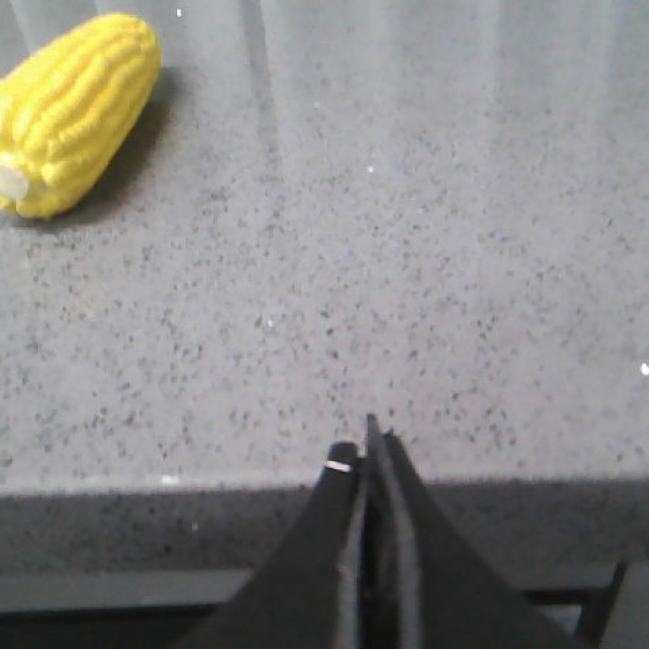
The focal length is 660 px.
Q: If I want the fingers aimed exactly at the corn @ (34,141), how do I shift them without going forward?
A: 12.1 centimeters left / 4.2 centimeters up
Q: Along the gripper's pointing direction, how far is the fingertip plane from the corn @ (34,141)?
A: 15.0 centimeters
